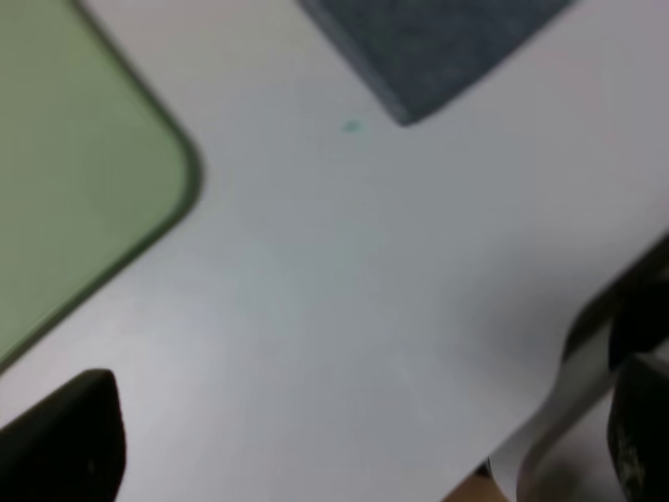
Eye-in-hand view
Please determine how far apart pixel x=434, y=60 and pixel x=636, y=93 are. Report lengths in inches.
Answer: Just about 4.4 inches.
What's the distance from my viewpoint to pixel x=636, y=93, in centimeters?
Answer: Somewhere near 35.4 centimeters.
